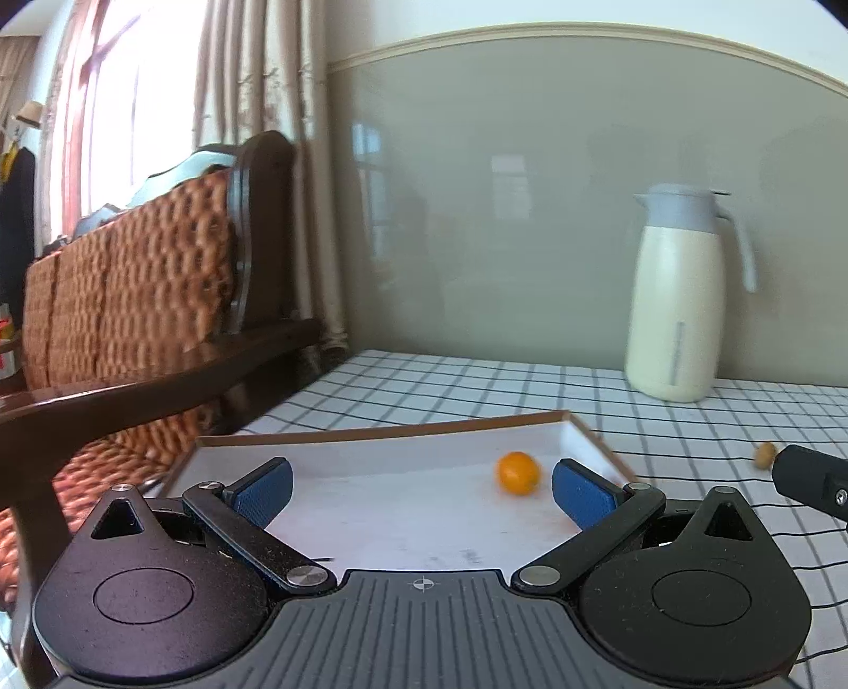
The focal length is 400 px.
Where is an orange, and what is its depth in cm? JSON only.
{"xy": [519, 472], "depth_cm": 28.4}
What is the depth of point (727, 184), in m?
0.420
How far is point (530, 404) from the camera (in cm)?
45.6
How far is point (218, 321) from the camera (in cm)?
54.8
